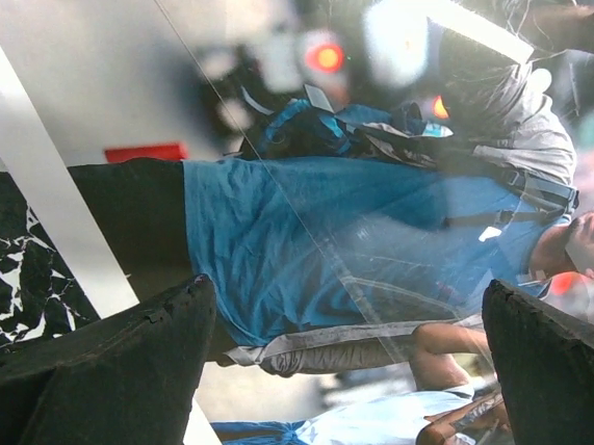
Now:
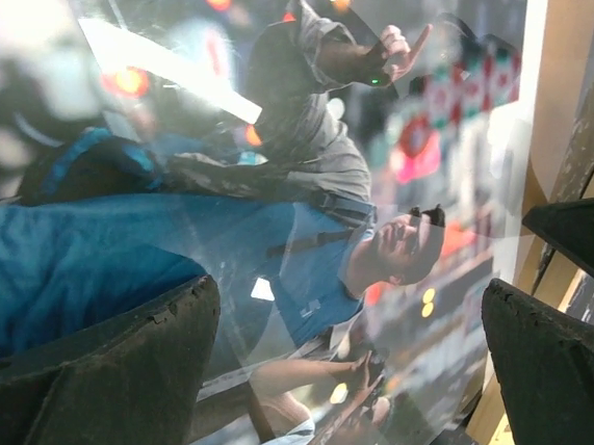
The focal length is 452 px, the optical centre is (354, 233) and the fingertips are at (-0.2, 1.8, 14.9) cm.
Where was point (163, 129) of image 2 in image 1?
[353, 101]
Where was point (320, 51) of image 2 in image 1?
[528, 16]
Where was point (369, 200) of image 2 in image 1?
[571, 183]
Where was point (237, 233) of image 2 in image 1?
[414, 200]
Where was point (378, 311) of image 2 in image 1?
[566, 301]
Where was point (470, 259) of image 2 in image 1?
out of view
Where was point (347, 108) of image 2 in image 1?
[555, 80]
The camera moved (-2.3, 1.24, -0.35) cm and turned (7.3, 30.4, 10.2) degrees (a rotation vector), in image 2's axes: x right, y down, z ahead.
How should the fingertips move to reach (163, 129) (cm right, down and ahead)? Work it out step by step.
Match in image 1: (353, 101)
Lens distortion: small
Corrected for the turn = (353, 101) rotated by (-7.3, -30.4, -10.2) degrees = (69, 172)
Parallax in x = 69 - 163 = -94 px
Pixels from centre = 69 - 354 = -285 px
Depth = (focal length × move right - pixels from centre × move ahead) / parallax = (452 × (-2.3) - (-285) × (-0.35)) / (-94) = (-1039.6 - 99.75) / (-94) = -1139.35 / (-94) = 12.1 cm
Right of the camera = (x - centre x) × depth / focal length = (163 - 354) × 12.1 / 452 = -5.1 cm
Down from the camera = (y - centre y) × depth / focal length = (129 - 233) × 12.1 / 452 = -2.8 cm
Offset = (right, down, depth) - fingertips = (-5.1, -2.8, 12.1) - (-0.2, 1.8, 14.9) = (-4.9, -4.6, -2.8) cm
Is that point where the fingertips would close? no
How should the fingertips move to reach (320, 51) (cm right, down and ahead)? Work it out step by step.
Match in image 1: (528, 16)
Lens distortion: small
Corrected for the turn = (528, 16) rotated by (-7.3, -30.4, -10.2) degrees = (246, 86)
Parallax in x = 246 - 320 = -74 px
Pixels from centre = 246 - 354 = -108 px
Depth = (focal length × move right - pixels from centre × move ahead) / parallax = (452 × (-2.3) - (-108) × (-0.35)) / (-74) = (-1039.6 - 37.8) / (-74) = -1077.4 / (-74) = 14.6 cm
Right of the camera = (x - centre x) × depth / focal length = (320 - 354) × 14.6 / 452 = -1.1 cm
Down from the camera = (y - centre y) × depth / focal length = (51 - 233) × 14.6 / 452 = -5.9 cm
Offset = (right, down, depth) - fingertips = (-1.1, -5.9, 14.6) - (-0.2, 1.8, 14.9) = (-0.9, -7.7, -0.3) cm
Is that point where the fingertips would close? no
